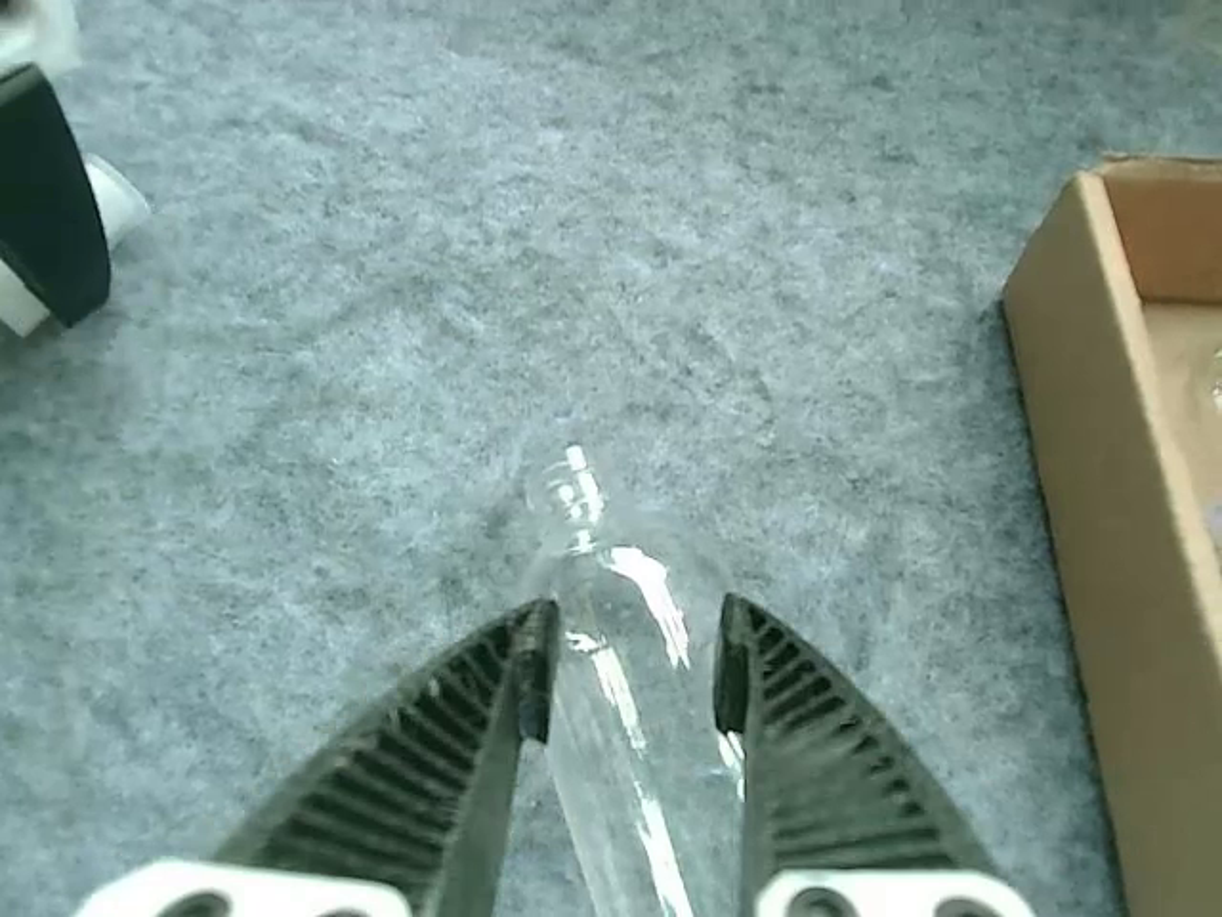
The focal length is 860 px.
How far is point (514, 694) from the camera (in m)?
0.112
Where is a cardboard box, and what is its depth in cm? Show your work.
Position in the image: (1114, 291)
Endpoints: (1113, 163), (1113, 814)
Apparent size = 814 − 163 = 651 px
True size ≈ 12.9 cm
Depth = focal length × true size ÷ apparent size = 860 × 12.9 ÷ 651 = 17.0 cm
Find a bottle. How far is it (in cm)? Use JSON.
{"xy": [646, 774], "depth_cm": 16.2}
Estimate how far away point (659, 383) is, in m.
0.199
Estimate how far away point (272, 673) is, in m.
0.166
